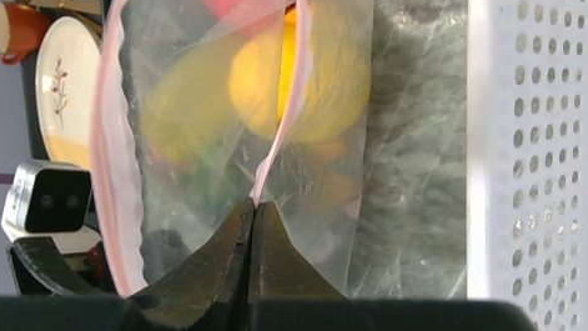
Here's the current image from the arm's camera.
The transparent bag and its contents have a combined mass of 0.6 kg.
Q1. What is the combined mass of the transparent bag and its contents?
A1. The combined mass is 0.6 kg.

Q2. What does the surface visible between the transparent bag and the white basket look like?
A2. It is a grey surface with a marbled pattern.

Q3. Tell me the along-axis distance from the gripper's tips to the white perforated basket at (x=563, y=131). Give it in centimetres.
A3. Around 5.7 centimeters

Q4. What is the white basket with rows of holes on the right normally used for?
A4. It is normally used for storing or carrying items.

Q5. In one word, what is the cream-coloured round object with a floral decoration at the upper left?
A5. Plate

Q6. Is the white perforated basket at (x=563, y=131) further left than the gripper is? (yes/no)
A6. No

